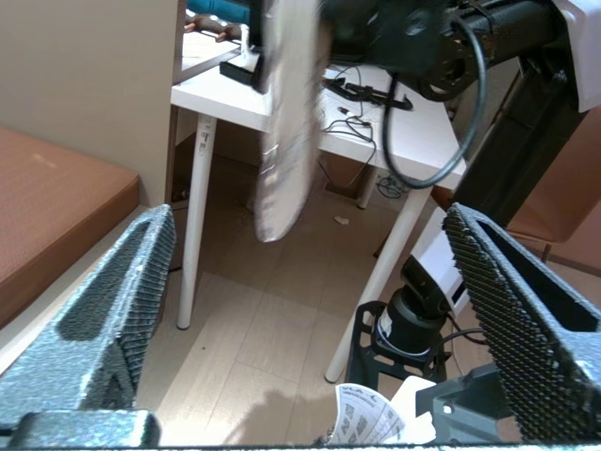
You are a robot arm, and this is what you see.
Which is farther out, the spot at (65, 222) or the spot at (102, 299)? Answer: the spot at (65, 222)
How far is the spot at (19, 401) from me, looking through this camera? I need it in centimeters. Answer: 6.3 centimetres
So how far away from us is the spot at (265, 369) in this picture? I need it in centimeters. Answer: 118.4 centimetres
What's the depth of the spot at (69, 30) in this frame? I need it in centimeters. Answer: 77.4 centimetres
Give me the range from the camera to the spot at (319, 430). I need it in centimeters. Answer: 109.3 centimetres
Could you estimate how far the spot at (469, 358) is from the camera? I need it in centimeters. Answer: 141.6 centimetres
